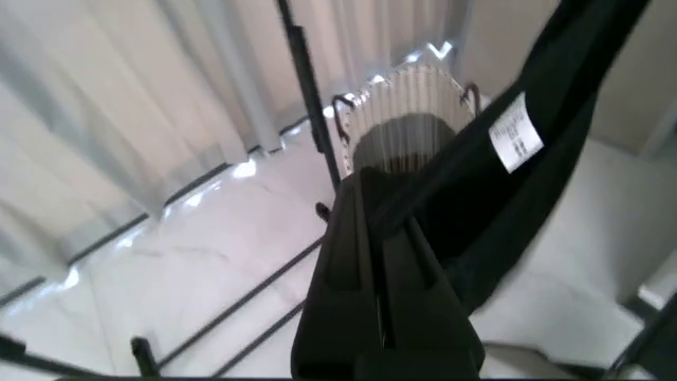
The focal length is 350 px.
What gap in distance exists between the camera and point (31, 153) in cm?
107.6

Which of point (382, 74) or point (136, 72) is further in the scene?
point (382, 74)

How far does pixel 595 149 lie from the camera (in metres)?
1.250

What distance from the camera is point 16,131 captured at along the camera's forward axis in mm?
1017

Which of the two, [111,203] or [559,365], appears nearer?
[559,365]

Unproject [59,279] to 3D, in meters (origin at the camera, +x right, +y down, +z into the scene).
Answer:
(-1.017, 0.320, 1.252)

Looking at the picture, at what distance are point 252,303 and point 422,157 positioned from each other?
738 millimetres

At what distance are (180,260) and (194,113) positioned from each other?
1.844 feet

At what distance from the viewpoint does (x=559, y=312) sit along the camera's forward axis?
92.7 centimetres

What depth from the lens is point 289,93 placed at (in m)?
1.484

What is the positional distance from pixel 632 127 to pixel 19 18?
188.1cm

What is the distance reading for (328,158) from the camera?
0.835 m

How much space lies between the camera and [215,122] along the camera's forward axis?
53.09 inches

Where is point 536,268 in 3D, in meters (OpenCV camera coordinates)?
(0.594, 0.223, 1.010)

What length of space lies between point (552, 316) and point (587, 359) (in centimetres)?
11.5

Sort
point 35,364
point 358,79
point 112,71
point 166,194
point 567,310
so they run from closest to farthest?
point 35,364 < point 567,310 < point 112,71 < point 166,194 < point 358,79

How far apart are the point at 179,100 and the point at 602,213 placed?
1502mm

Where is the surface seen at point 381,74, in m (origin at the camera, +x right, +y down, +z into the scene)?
(0.225, -0.587, 1.705)

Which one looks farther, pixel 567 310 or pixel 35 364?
pixel 567 310

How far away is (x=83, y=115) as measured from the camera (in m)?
1.096

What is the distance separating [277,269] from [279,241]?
108 mm

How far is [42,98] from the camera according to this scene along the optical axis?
1002 millimetres

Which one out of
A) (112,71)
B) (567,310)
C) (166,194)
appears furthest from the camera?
(166,194)
